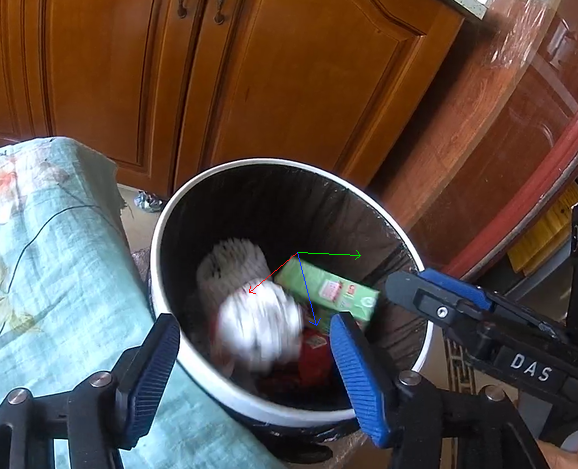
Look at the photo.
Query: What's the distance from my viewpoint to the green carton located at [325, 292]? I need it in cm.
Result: 24 cm.
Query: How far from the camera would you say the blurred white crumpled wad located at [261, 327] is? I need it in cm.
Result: 19 cm.
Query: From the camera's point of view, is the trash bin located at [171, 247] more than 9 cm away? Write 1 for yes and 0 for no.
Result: 1
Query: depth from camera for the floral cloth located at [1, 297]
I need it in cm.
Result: 12 cm.
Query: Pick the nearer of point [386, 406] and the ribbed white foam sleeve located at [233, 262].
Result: Point [386, 406].
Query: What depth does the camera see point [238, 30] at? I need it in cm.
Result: 46 cm.
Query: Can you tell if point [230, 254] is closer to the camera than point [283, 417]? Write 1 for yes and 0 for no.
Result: 0
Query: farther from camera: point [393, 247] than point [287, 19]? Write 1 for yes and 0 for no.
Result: 0
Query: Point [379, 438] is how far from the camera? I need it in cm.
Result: 6 cm.
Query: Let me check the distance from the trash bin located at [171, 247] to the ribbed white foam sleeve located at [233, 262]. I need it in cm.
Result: 6 cm.
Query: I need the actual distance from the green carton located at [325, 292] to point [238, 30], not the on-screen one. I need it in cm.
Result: 48 cm.
